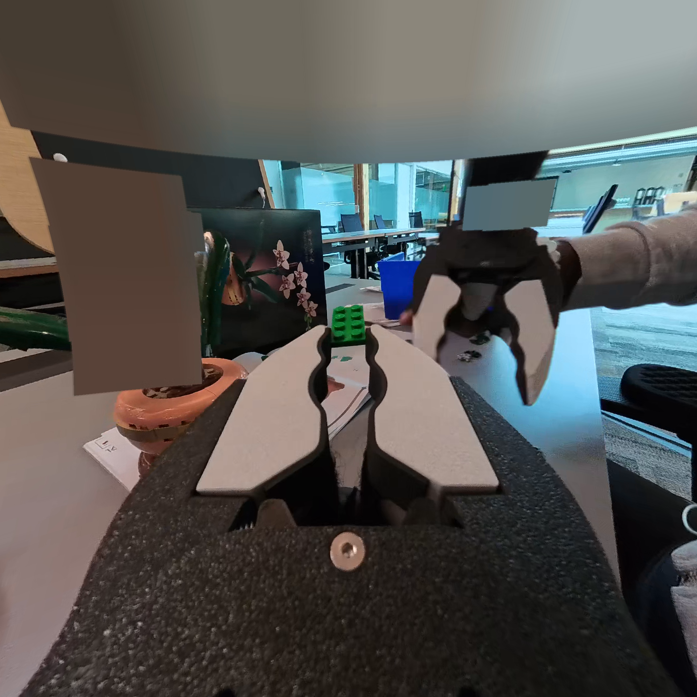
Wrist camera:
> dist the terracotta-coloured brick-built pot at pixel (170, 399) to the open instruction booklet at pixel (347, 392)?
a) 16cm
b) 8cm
a
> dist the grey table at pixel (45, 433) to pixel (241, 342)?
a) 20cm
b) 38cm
a
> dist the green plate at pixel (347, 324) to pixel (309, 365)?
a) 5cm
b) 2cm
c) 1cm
a
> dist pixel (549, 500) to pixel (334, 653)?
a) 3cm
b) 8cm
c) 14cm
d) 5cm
d
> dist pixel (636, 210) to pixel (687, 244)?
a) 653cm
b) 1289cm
a
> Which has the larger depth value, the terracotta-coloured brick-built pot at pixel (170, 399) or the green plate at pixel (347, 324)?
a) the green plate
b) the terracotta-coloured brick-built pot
b
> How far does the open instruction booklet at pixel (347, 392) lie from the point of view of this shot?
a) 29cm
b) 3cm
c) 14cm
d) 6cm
a
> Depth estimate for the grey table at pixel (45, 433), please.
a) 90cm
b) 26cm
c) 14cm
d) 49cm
b
